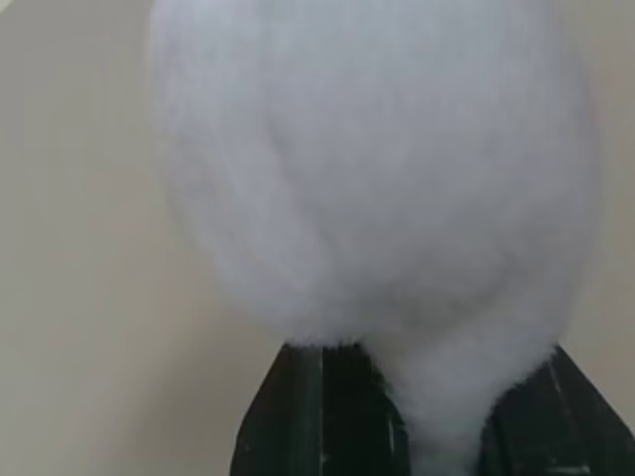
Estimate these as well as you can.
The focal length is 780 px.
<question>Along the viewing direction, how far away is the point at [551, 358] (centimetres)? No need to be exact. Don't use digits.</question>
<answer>seven centimetres</answer>
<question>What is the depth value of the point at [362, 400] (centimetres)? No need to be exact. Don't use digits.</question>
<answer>six centimetres</answer>
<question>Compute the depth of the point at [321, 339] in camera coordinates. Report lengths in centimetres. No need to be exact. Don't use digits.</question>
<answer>six centimetres</answer>
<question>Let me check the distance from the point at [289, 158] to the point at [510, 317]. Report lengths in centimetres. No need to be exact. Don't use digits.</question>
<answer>two centimetres</answer>
